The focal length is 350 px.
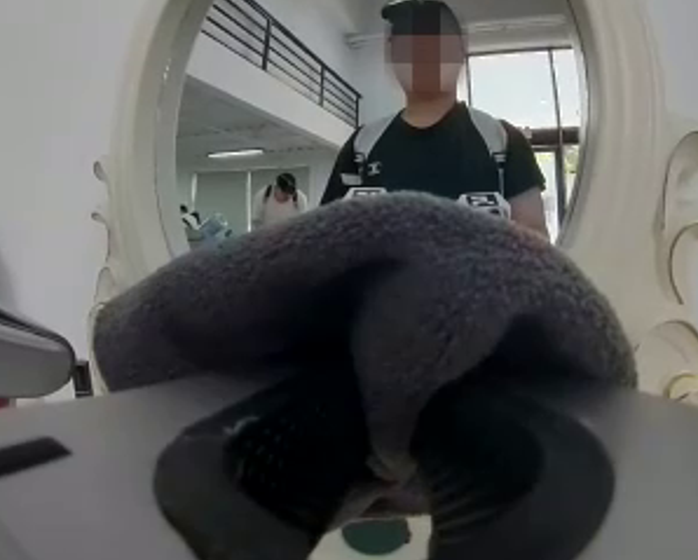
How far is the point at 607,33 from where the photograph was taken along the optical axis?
6.46 inches

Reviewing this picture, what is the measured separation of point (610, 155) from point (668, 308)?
4.43 inches

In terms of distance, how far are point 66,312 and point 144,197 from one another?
0.23 m

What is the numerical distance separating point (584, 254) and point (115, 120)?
495mm

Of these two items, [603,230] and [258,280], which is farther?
[603,230]

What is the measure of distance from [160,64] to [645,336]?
0.55m

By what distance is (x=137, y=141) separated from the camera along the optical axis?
1.179 ft

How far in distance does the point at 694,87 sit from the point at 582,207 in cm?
12.0

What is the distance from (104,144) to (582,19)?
0.52 meters

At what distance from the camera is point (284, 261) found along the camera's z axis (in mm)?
83

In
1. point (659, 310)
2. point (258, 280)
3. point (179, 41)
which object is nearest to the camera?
point (258, 280)

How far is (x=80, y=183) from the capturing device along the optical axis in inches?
16.08

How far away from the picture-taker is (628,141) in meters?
0.18

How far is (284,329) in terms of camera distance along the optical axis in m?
0.09

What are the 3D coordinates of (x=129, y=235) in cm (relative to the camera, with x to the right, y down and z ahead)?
(-24.3, -3.7, 36.9)

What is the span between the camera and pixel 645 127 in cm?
17.0

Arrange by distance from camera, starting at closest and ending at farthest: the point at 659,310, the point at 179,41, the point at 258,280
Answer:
the point at 258,280, the point at 659,310, the point at 179,41

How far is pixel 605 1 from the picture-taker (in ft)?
0.52

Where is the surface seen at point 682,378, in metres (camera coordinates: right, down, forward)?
(0.226, 0.087, 0.196)

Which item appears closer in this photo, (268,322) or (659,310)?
(268,322)

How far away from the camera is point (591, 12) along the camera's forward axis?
16.5 cm

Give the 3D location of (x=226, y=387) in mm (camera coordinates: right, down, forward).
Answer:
(-28, 26, 84)

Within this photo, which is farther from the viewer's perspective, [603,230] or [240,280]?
[603,230]
